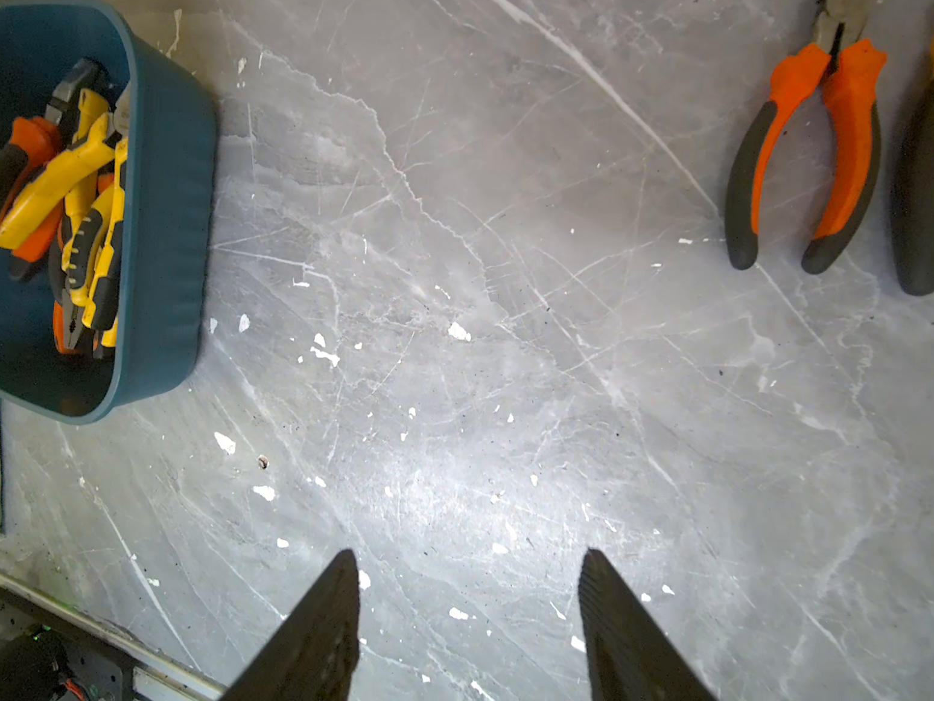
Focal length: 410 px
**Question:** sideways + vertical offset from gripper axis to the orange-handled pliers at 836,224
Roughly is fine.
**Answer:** Right 17 cm; up 5 cm.

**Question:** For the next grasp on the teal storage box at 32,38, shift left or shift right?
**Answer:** Left.

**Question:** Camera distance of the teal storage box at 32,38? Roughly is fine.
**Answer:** Roughly 27 cm.

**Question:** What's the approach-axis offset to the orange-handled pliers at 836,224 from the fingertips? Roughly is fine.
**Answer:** Roughly 13 cm.

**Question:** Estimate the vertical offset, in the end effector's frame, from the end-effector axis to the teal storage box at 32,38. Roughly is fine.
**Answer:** Up 13 cm.

